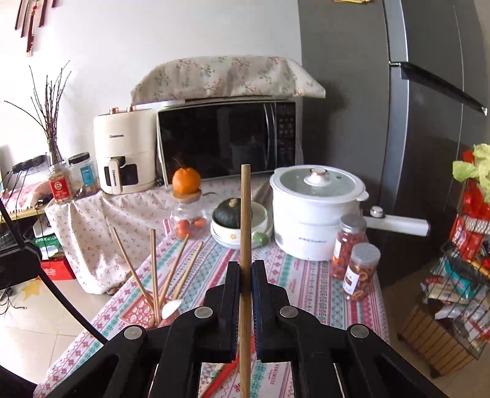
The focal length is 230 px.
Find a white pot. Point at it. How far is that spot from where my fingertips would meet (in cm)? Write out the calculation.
Where the fingertips would meet: at (247, 268), depth ~ 12.9 cm
White pot: at (312, 197), depth ~ 46.6 cm
Forward = object depth - fingertip depth = 46.6 - 12.9 = 33.7 cm
Right of the fingertips ~ 13.9 cm
Down from the fingertips ~ -5.5 cm
Straight-line distance = sqrt(forward**2 + right**2 + down**2) = sqrt(33.7**2 + 13.9**2 + (-5.5)**2) = 36.9 cm
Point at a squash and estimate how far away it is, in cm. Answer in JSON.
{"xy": [227, 213], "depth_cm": 58.8}
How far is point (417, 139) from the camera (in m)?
0.502
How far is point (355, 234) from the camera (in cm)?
41.8
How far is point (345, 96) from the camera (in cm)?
69.2
